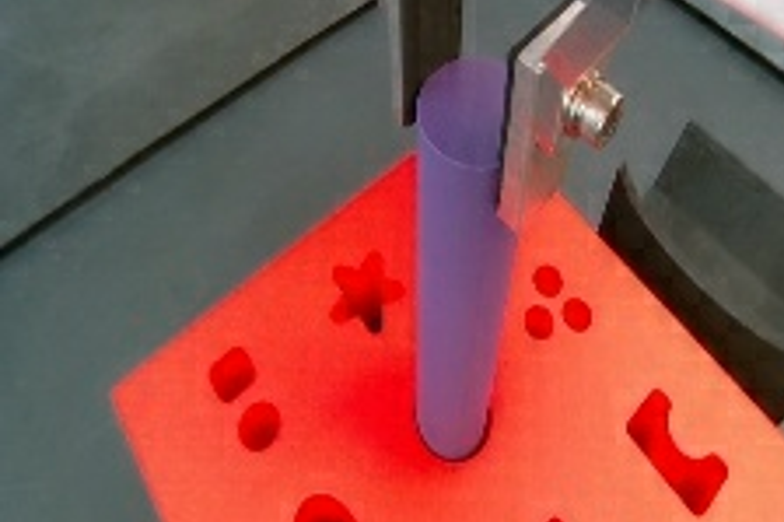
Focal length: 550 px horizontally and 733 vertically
Q1. If you rotated the image a half turn, which side of the red block at pixel [624, 502] would the long purple cylinder at pixel [463, 253] be on, left or right?
A1. Right

Q2. If a divider is placed between the red block at pixel [624, 502] and the long purple cylinder at pixel [463, 253], on which side of it in the image does the red block at pixel [624, 502] end up, left or right?
A2. Right

